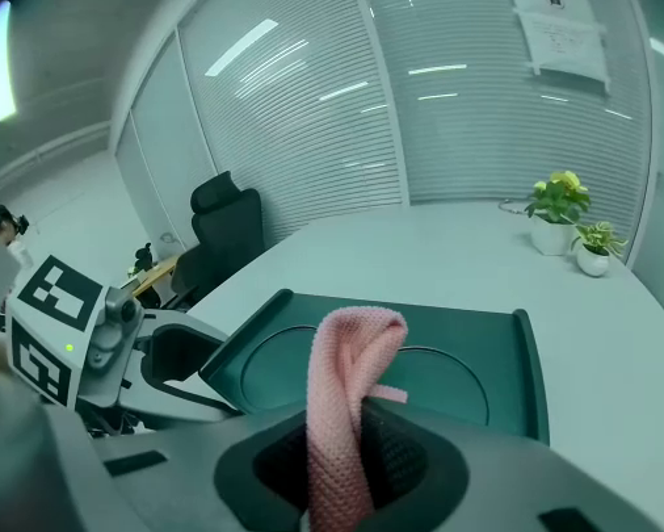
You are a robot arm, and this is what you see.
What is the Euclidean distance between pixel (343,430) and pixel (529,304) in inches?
About 11.2 in
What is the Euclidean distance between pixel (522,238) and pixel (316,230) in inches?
About 25.5 in
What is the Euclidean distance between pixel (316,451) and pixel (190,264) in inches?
About 53.8 in
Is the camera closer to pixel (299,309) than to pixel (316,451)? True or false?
False
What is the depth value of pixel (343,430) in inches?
About 2.4 in
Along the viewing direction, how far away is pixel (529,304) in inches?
About 7.3 in
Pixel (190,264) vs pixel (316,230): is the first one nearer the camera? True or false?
False
